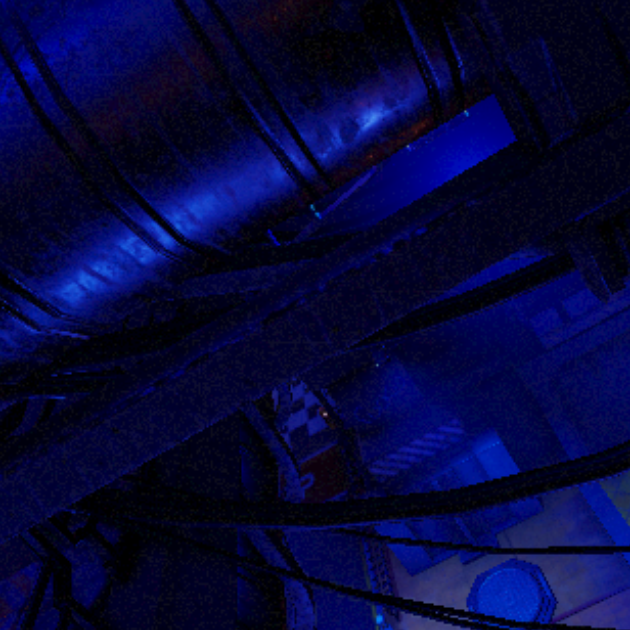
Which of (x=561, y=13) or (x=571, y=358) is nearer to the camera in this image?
(x=561, y=13)

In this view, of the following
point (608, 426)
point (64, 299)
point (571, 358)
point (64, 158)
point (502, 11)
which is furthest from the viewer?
point (608, 426)

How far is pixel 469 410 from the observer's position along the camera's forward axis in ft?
61.1

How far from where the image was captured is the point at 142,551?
3815mm

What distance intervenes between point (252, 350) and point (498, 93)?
94 cm

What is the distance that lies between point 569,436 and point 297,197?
660 inches

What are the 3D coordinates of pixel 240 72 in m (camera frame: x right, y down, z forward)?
(-0.20, -0.67, 1.70)

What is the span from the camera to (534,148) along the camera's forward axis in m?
1.64

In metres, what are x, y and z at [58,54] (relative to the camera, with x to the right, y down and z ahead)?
(-0.70, -0.71, 1.67)

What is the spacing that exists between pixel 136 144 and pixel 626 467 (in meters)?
2.89

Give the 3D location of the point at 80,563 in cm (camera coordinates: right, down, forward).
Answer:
(-147, 152, 426)

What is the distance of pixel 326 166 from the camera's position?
2.05m

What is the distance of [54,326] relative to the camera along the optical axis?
2.17 metres

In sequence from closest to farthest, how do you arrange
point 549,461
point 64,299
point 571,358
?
point 64,299
point 571,358
point 549,461

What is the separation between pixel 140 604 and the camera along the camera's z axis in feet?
11.4

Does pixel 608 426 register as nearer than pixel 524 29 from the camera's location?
No

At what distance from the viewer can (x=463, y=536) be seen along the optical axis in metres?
18.5

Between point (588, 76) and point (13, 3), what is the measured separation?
4.99 ft

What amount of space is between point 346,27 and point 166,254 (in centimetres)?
90

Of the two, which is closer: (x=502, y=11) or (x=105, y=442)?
(x=502, y=11)

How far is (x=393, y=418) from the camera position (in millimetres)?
17615

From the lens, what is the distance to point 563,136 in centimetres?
162

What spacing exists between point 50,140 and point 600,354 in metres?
16.5
